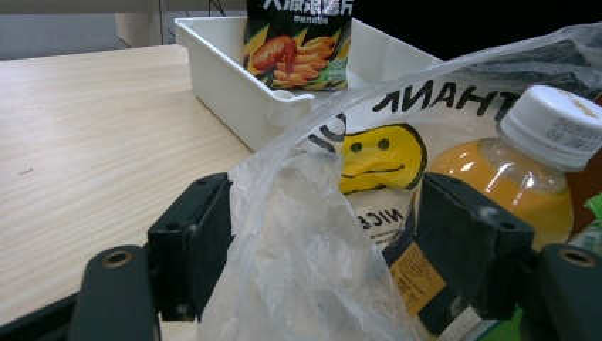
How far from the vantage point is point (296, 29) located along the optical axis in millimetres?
354

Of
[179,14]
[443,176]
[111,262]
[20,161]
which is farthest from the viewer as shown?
[179,14]

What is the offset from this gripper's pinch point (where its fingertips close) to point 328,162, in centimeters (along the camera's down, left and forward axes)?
(-1.3, -0.9, 9.8)

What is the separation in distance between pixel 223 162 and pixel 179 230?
23.5cm

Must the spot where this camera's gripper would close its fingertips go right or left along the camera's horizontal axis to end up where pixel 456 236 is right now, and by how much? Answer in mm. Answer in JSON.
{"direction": "right", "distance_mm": 31}

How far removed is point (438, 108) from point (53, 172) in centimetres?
32.5

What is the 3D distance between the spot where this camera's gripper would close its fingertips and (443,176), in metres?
0.04

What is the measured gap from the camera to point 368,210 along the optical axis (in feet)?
0.94

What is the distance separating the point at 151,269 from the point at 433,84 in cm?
25.1

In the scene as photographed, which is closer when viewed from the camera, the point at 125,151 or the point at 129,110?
the point at 125,151

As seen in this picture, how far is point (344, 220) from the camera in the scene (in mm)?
187

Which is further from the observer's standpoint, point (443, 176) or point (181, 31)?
point (181, 31)

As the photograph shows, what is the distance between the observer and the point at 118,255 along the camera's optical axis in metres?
0.06

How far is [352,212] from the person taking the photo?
18.5 centimetres

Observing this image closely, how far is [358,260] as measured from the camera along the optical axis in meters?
0.18

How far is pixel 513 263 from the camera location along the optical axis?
6.7cm

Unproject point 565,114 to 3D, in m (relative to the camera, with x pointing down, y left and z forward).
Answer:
(-0.019, -0.087, 0.101)

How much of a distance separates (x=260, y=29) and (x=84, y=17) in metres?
2.24

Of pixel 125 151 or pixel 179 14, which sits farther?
pixel 179 14

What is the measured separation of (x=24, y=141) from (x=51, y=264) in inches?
5.40

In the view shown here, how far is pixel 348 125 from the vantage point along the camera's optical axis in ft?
0.88

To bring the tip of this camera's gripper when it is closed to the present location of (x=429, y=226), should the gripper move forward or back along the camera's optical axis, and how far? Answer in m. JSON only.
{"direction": "back", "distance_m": 0.022}

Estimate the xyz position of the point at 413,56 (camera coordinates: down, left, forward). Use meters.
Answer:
(-0.163, -0.159, 0.435)

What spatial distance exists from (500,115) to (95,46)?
7.039ft

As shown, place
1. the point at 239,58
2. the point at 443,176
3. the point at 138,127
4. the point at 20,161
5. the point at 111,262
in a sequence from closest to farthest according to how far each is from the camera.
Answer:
the point at 111,262 < the point at 443,176 < the point at 20,161 < the point at 138,127 < the point at 239,58

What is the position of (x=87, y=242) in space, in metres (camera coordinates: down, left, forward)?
(0.048, 0.145, 0.207)

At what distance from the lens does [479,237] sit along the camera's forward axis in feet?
0.23
